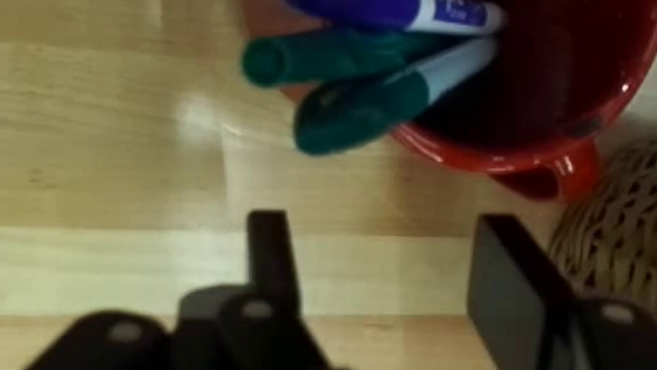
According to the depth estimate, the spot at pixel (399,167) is 0.285 m from the camera.
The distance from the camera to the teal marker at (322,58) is 0.140 m.
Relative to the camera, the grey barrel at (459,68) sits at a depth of 0.212 m.
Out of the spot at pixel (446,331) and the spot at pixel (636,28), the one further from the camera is the spot at pixel (446,331).
